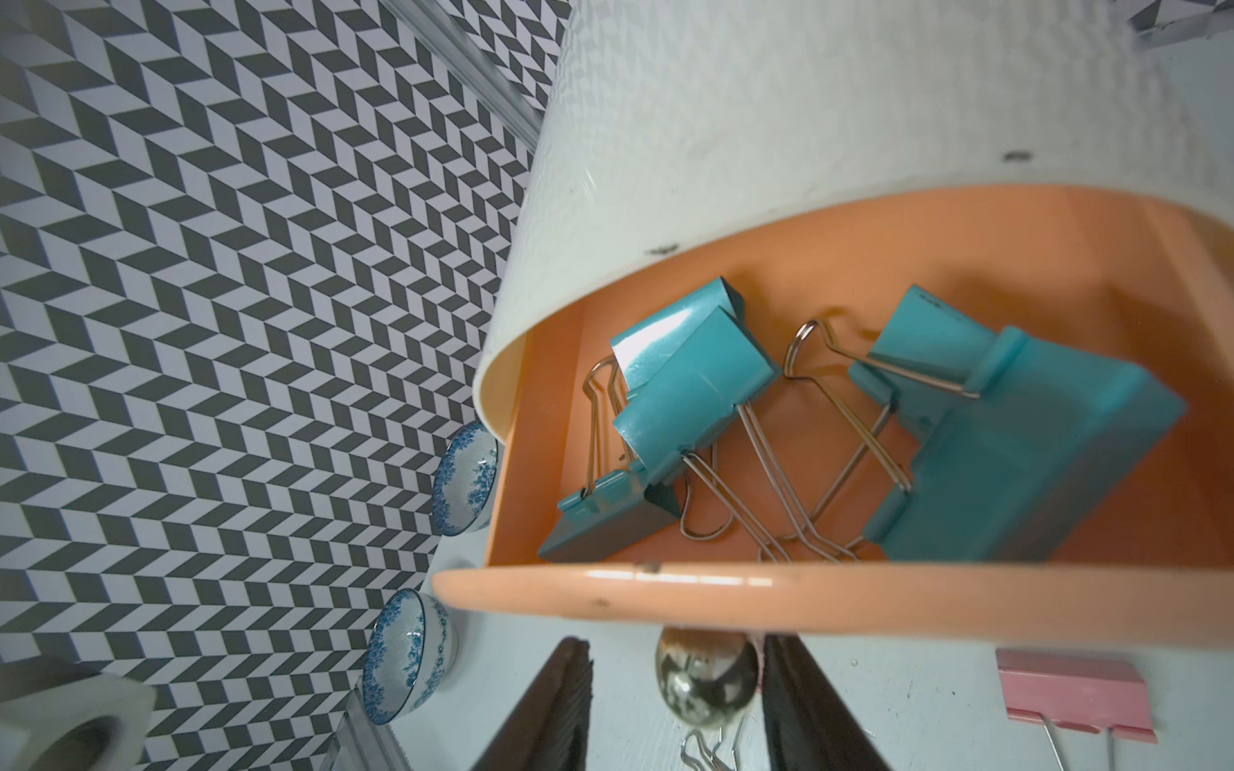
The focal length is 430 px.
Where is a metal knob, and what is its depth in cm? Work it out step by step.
Position in the image: (707, 674)
Edge pixels: (656, 676), (757, 683)
Size in pixels = sqrt((757 - 656)^2 + (683 - 676)^2) = 101 px
Physical size ≈ 1.9 cm
Distance from the camera = focal length * physical size / size in pixels = 430 * 1.9 / 101 = 8.1 cm
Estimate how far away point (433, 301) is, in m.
0.583
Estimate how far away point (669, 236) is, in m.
0.077
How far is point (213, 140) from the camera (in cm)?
41.4
